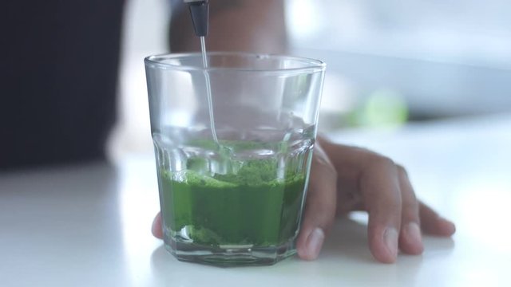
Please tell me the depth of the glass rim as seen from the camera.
It's 56.4 centimetres away.
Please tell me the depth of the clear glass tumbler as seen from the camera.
It's 53.0 centimetres away.
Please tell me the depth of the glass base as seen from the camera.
It's 53.3 centimetres away.
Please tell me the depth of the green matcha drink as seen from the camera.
It's 52.5 centimetres away.
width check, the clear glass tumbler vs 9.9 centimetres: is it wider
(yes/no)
No.
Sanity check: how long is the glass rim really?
Approximately 8.9 centimetres.
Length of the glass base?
It's about 6.1 centimetres long.
